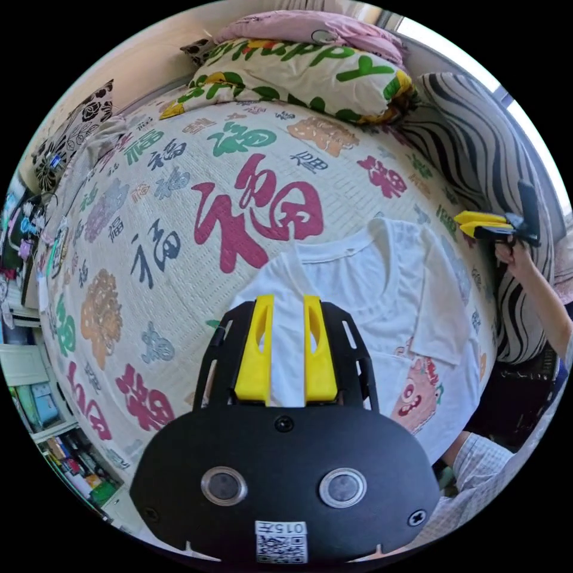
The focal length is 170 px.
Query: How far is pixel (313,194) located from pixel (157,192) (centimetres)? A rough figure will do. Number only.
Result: 31
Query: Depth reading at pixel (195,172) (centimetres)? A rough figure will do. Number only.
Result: 25
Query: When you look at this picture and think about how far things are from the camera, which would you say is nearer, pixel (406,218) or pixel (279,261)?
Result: pixel (279,261)
